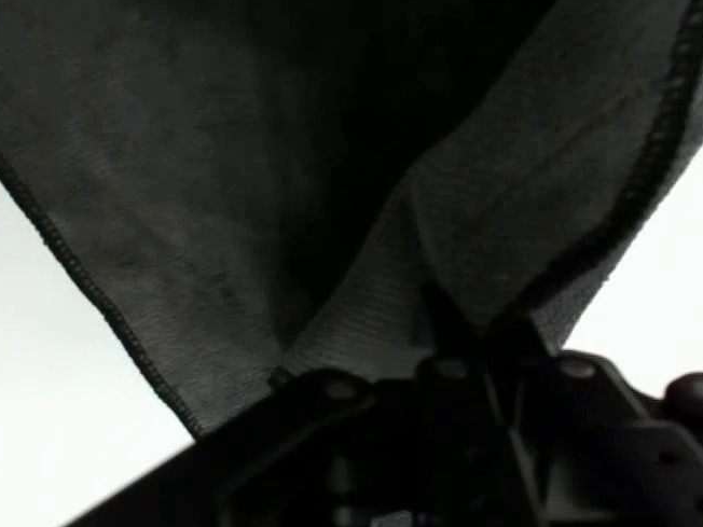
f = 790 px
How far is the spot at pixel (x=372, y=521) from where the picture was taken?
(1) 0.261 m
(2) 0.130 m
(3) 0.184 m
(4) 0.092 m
2
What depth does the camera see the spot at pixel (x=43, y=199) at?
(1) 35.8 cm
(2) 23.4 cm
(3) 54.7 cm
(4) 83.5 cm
2
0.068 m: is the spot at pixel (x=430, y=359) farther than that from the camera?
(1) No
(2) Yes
2
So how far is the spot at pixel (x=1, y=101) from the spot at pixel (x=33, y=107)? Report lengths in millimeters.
9 mm
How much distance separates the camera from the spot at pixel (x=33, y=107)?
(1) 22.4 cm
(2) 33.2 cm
1
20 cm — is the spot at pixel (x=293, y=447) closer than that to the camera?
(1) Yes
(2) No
1
